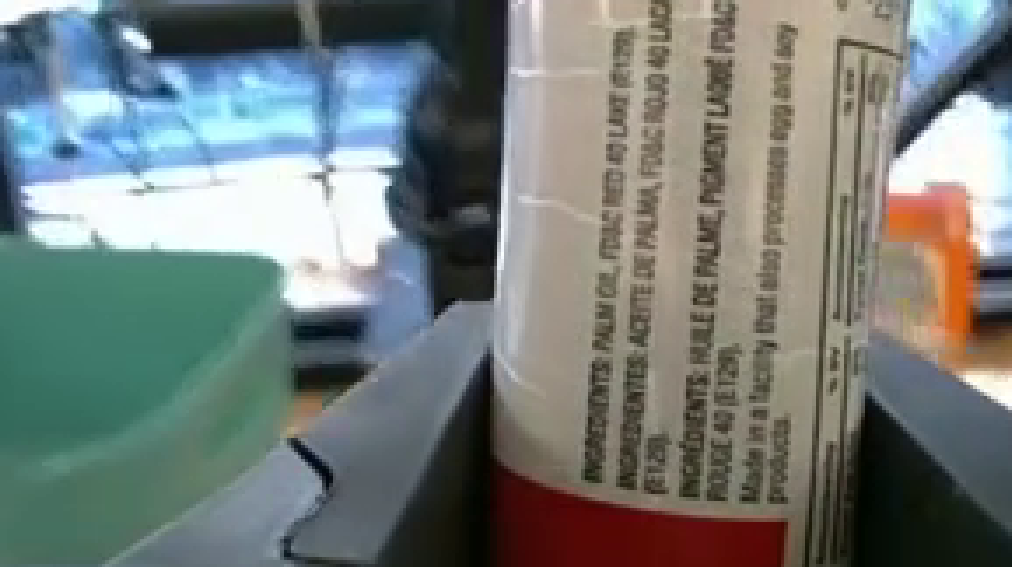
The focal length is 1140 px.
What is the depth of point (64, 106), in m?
2.32
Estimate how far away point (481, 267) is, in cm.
63.1
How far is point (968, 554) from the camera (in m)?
0.07
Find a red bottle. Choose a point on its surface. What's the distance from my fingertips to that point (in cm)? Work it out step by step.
Where the fingertips would meet: pixel (633, 352), depth ≈ 11.0 cm
Red bottle: pixel (702, 145), depth ≈ 7.8 cm
Forward = object depth - fingertip depth = 7.8 - 11.0 = -3.2 cm
Right of the fingertips ≈ 0.2 cm
Down from the fingertips ≈ -2.0 cm
Total distance = sqrt(forward^2 + right^2 + down^2) = sqrt((-3.2)^2 + 0.2^2 + (-2.0)^2) = 3.8 cm
